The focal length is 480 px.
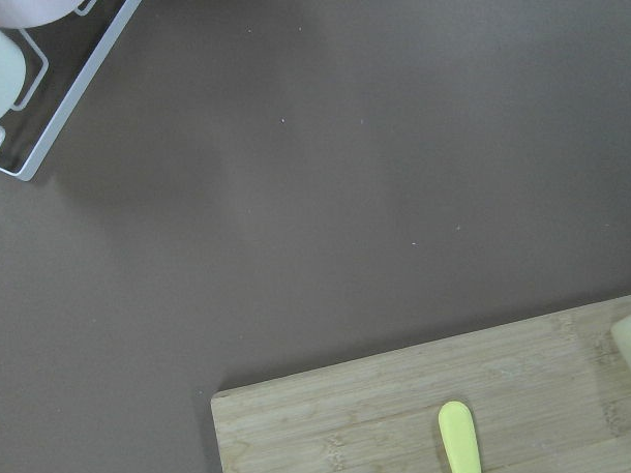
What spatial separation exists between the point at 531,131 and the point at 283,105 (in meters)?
0.192

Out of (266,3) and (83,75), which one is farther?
(266,3)

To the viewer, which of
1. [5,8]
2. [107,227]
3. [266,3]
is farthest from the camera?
[266,3]

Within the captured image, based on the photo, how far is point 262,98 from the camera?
1.202 ft

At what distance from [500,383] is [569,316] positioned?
69mm

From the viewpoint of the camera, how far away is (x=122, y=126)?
1.173ft

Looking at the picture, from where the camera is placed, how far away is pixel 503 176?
36.4 cm

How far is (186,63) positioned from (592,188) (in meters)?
0.325

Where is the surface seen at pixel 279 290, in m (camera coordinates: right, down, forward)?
(-0.025, 0.038, 0.342)

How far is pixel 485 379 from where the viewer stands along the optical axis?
0.322 metres

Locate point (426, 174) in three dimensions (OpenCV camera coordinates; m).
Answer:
(0.084, -0.047, 0.362)

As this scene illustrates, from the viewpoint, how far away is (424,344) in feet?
1.077

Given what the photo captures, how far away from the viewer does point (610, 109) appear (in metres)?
0.378

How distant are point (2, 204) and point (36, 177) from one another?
1.17 inches

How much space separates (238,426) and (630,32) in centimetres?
43.2

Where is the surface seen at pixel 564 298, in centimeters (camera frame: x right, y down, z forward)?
(18.2, 4.5, 35.0)

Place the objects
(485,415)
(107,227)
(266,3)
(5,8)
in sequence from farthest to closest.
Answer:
1. (266,3)
2. (107,227)
3. (485,415)
4. (5,8)

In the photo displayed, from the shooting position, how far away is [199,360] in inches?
13.05

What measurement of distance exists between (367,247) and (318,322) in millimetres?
65

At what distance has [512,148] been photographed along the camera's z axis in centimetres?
36.9

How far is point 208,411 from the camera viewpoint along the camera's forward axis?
0.326 m

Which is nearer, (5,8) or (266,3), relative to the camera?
(5,8)

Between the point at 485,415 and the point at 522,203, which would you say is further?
the point at 522,203
